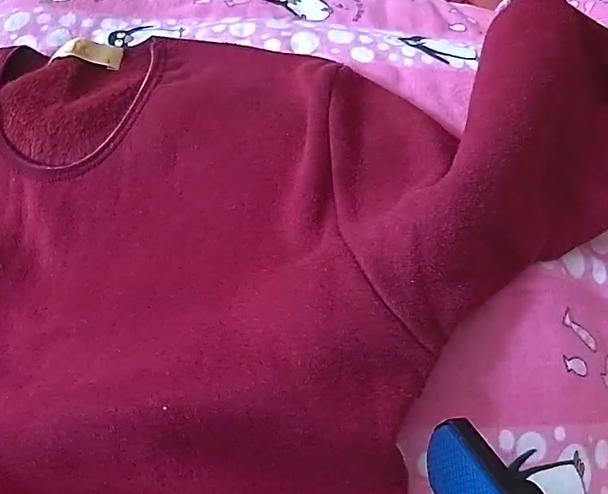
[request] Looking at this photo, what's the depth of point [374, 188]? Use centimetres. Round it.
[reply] 23 centimetres
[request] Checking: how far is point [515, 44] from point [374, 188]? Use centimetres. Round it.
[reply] 10 centimetres
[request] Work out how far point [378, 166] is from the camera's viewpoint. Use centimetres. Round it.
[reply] 24 centimetres
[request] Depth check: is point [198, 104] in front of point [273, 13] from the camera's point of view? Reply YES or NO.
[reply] YES
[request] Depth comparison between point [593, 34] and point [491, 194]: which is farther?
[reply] point [593, 34]
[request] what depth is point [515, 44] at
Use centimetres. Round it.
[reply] 21 centimetres
